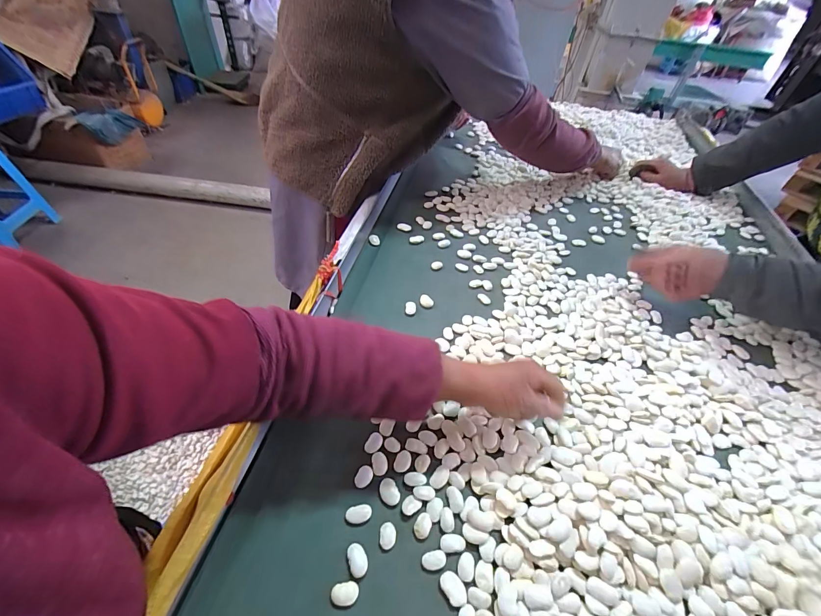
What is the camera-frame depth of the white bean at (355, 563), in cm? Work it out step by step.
Edges: (353, 542), (360, 579)
Physical span parallel to the image plane ≈ 3.4 cm
Apparent span = √((360 - 353)² + (579 - 542)²) = 38 px
Focal length ≈ 360 px
Distance from the camera = focal length · physical span / apparent span = 360 · 3.4 / 38 = 32.2 cm
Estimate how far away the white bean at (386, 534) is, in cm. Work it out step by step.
Edges: (388, 521), (386, 551)
Physical span parallel to the image plane ≈ 2.8 cm
Apparent span = √((388 - 386)² + (551 - 521)²) = 30 px
Distance from the camera = focal length · physical span / apparent span = 360 · 2.8 / 30 = 33.6 cm
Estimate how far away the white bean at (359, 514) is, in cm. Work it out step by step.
Edges: (344, 514), (371, 514)
Physical span parallel to the image plane ≈ 2.7 cm
Apparent span = 371 - 344 = 27 px
Distance from the camera = focal length · physical span / apparent span = 360 · 2.7 / 27 = 36.0 cm
